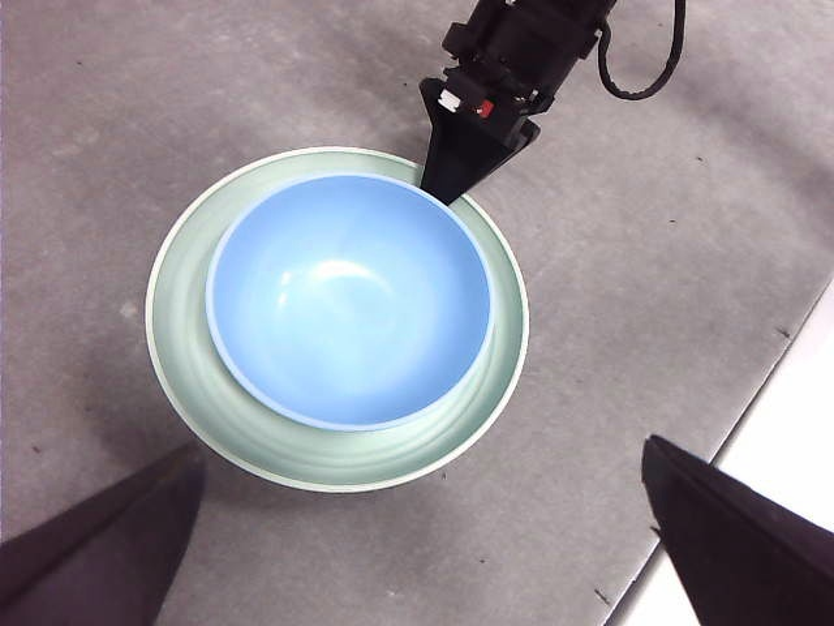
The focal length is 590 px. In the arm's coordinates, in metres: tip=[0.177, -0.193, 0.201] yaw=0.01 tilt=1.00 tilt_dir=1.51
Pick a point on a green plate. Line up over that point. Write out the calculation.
Green plate: pixel (288, 453)
Where the gripper would land: (390, 620)
Gap right in the image ≈ -0.050 m
Gap up in the image ≈ 0.061 m
Image right, in the arm's axes = (cos(yaw), sin(yaw)) = (cos(0.01), sin(0.01)) = (1.000, 0.010)
Image up, in the arm's axes = (-sin(yaw), cos(yaw)) = (-0.010, 1.000)
Move = gap right × image right + gap up × image up = -0.050 × (1.000, 0.010) + 0.061 × (-0.010, 1.000) = (-0.051, 0.060) m
Target = tip + move = (0.177, -0.193) + (-0.051, 0.060) = (0.126, -0.133) m
Length of the move = √((-0.051)² + 0.060²) = 0.079 m
Lined up before the move (within 0.02 m)? 0.079 ≥ 0.02, so no
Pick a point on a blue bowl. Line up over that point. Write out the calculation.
Blue bowl: pixel (348, 309)
Where the gripper would land: (390, 620)
Gap right in the image ≈ -0.031 m
Gap up in the image ≈ 0.148 m
Image right, in the arm's axes = (cos(yaw), sin(yaw)) = (cos(0.01), sin(0.01)) = (1.000, 0.010)
Image up, in the arm's axes = (-sin(yaw), cos(yaw)) = (-0.010, 1.000)
Move = gap right × image right + gap up × image up = -0.031 × (1.000, 0.010) + 0.148 × (-0.010, 1.000) = (-0.032, 0.148) m
Target = tip + move = (0.177, -0.193) + (-0.032, 0.148) = (0.145, -0.045) m
Length of the move = √((-0.032)² + 0.148²) = 0.151 m
Lined up before the move (within 0.02 m)? 0.151 ≥ 0.02, so no
